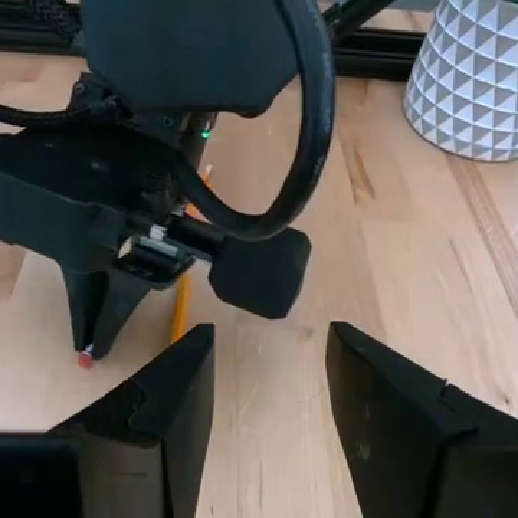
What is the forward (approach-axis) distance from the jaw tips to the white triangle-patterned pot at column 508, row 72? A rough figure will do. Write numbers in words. Eleven inches
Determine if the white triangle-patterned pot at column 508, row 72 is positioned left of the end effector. No
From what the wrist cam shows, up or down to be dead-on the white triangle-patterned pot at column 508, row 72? Up
